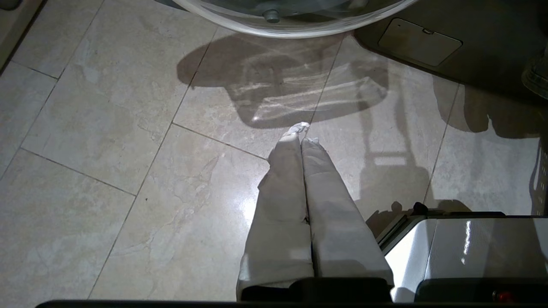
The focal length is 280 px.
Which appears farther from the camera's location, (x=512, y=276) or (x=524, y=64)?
(x=524, y=64)

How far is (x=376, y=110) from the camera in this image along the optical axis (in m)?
0.733

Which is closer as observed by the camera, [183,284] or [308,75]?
[183,284]

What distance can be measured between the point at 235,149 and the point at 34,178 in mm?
514

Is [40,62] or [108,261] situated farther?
[40,62]

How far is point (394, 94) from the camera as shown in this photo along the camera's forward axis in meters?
0.741

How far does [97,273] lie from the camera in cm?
66.5

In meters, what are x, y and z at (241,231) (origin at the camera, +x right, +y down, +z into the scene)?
(-0.078, 0.177, 0.680)

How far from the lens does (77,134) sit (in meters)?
0.721

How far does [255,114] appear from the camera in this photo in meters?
0.730

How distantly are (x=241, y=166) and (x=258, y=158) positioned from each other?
4.7 centimetres

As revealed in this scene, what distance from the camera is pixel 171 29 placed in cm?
77.1

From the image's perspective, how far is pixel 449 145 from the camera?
71.6 centimetres

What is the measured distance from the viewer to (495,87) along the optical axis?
709mm

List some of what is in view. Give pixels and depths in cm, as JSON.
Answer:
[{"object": "pale tiled floor", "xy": [106, 149], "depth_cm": 71.3}]

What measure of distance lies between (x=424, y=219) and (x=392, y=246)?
0.066 meters

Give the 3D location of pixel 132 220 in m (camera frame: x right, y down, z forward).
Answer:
(-0.344, 0.153, 0.684)

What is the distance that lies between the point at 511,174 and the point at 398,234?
0.489 m
